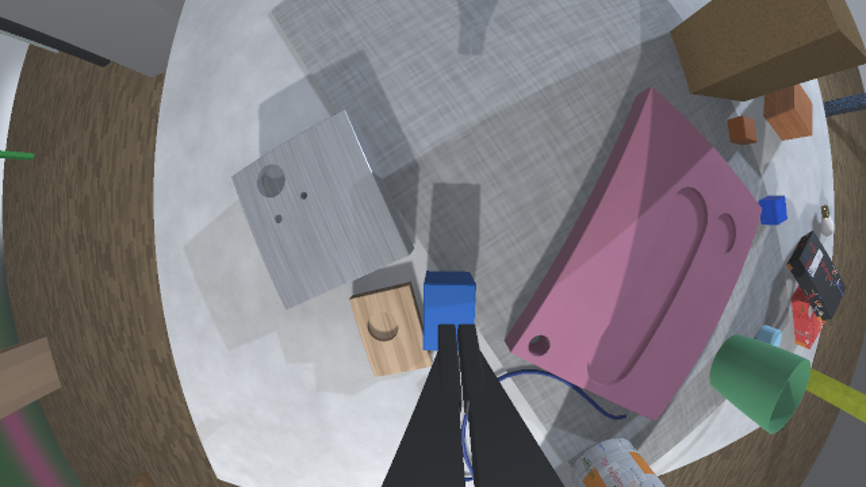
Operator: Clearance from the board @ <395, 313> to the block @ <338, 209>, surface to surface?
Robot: 12 millimeters
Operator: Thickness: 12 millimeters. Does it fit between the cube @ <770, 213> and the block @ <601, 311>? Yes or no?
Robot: yes
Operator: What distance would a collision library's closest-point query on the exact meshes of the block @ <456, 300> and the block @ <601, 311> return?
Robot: 29 millimeters
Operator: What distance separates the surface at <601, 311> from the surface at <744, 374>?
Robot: 179 millimeters
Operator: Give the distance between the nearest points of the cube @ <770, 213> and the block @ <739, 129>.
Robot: 59 millimeters
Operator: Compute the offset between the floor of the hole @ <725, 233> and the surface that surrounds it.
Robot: 4 millimeters
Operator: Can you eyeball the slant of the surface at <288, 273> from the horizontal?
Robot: 0 deg
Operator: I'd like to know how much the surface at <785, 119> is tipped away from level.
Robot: 90 deg
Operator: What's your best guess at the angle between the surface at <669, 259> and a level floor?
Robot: 0 deg
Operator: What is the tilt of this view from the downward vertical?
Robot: 5 deg
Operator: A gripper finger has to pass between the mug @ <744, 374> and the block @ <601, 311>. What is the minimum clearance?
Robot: 52 millimeters
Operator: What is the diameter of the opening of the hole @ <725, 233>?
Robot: 34 millimeters
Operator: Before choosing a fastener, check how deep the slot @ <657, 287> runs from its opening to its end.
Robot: 5 millimeters
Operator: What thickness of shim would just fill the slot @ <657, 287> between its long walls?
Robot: 45 millimeters
